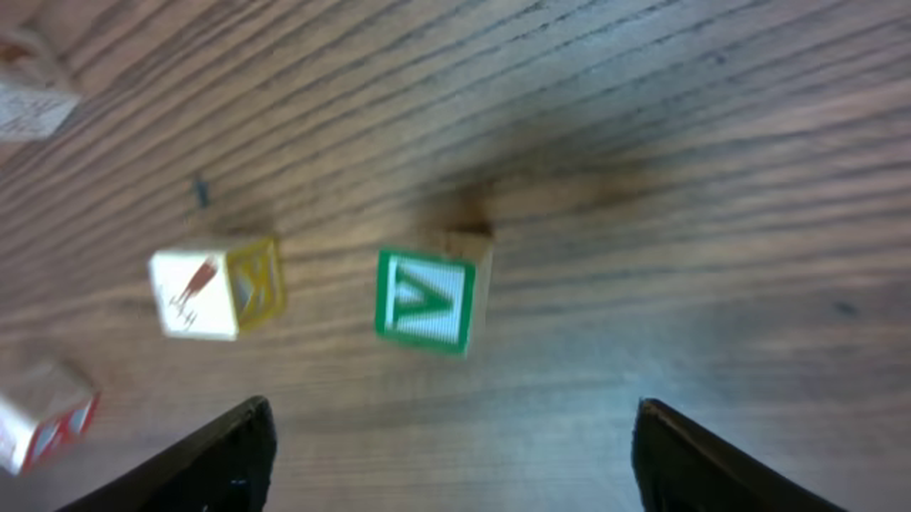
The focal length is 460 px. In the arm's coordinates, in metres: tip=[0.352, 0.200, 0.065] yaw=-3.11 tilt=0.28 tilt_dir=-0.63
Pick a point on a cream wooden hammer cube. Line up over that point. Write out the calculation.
Cream wooden hammer cube: pixel (217, 275)
Going straight down, the gripper lands at: (492, 315)
Gap right in the picture ≈ -0.090 m
Gap up in the picture ≈ 0.012 m
Picture right, in the arm's axes = (cos(yaw), sin(yaw)) = (cos(-3.11), sin(-3.11)) = (-1.000, -0.032)
Picture up, in the arm's axes = (-sin(yaw), cos(yaw)) = (0.032, -1.000)
Move = gap right × picture right + gap up × picture up = -0.090 × (-1.000, -0.032) + 0.012 × (0.032, -1.000) = (0.090, -0.009) m
Goal = tip + move = (0.352, 0.200) + (0.090, -0.009) = (0.442, 0.191) m
Distance to move = √(0.090² + (-0.009)²) = 0.090 m
Lined up to begin with (within 0.02 m)? 0.090 ≥ 0.02, so no
